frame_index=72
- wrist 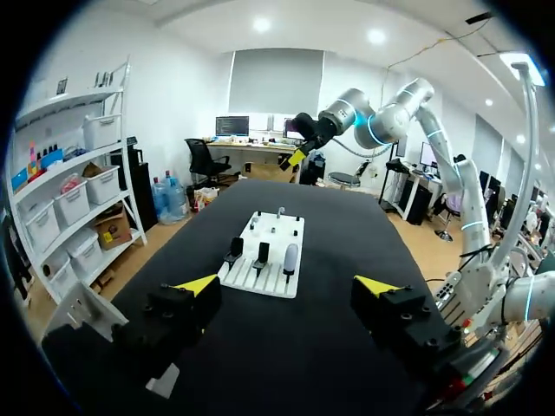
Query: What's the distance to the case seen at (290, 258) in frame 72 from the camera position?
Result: 33 cm.
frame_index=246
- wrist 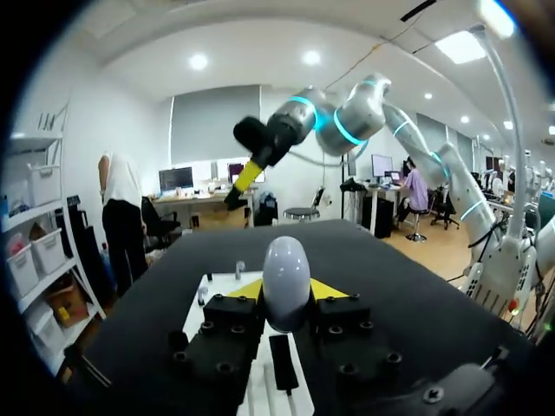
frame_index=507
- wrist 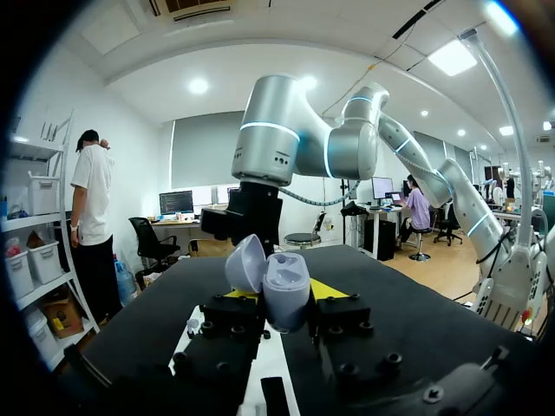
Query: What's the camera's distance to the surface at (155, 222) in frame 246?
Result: 175 cm.
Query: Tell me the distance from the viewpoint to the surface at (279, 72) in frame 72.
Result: 239 cm.
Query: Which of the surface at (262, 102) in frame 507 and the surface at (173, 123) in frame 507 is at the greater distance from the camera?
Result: The surface at (173, 123) in frame 507.
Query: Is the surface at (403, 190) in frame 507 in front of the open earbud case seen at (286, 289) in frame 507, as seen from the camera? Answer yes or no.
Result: No.
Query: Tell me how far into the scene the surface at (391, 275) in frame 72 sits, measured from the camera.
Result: 36 cm.
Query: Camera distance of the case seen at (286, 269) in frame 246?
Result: 9 cm.
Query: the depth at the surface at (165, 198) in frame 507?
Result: 244 cm.
